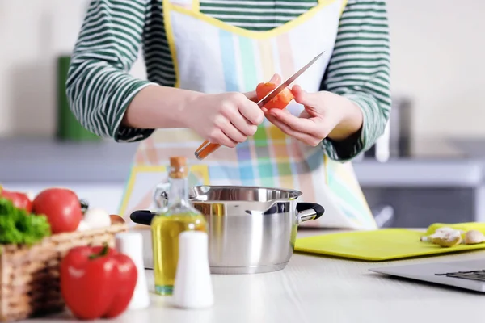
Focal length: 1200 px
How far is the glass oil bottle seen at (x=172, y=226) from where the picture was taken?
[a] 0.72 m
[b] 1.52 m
[b]
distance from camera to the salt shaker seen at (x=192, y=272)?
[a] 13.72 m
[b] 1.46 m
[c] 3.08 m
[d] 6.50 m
[b]
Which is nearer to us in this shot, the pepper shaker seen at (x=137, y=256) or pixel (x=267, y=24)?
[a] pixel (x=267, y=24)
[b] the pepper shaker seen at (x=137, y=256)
[b]
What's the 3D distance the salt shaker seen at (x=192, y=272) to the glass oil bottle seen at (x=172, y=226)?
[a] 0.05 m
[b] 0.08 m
[b]
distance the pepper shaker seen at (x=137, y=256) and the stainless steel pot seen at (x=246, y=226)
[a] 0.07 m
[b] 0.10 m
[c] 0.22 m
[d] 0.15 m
[c]
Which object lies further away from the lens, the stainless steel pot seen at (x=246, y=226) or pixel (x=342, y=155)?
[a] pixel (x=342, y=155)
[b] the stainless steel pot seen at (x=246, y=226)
[a]
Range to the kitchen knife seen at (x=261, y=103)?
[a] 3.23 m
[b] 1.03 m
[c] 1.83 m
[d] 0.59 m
[c]
